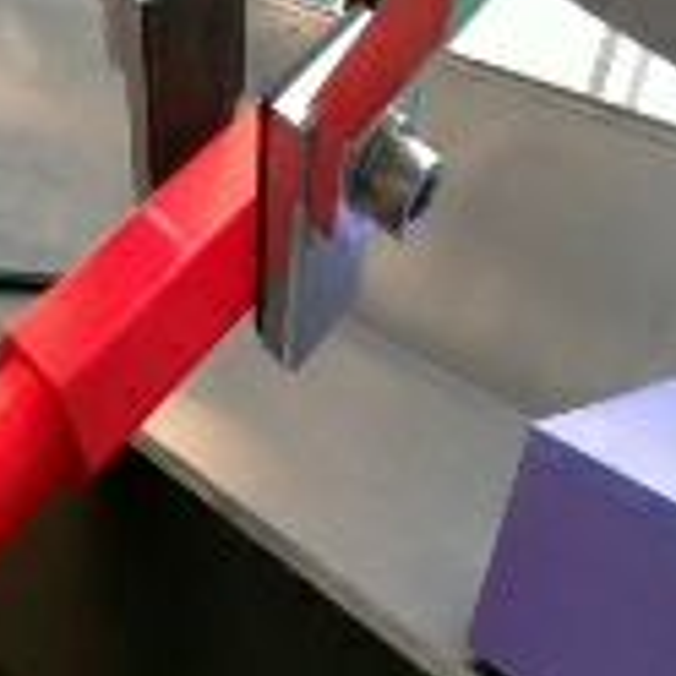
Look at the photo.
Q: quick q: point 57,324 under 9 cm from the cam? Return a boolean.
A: false
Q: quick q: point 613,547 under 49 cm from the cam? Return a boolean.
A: true
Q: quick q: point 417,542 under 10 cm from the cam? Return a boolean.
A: false
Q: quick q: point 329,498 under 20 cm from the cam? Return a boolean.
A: false
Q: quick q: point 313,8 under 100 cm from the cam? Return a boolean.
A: true
